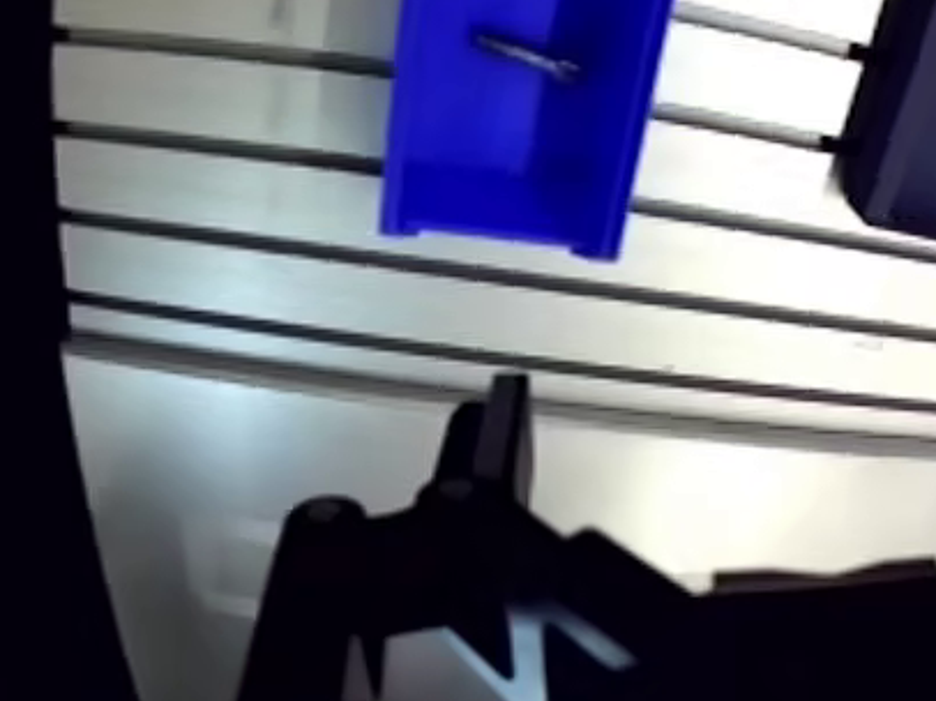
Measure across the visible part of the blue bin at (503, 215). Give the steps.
Real size: about 10.1 cm
Edge pixels: (397, 45), (655, 77)
Size in the image = sqrt((655 - 397)^2 + (77 - 45)^2) = 260 px
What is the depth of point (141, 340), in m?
0.457
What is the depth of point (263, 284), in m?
0.446
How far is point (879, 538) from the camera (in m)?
0.560
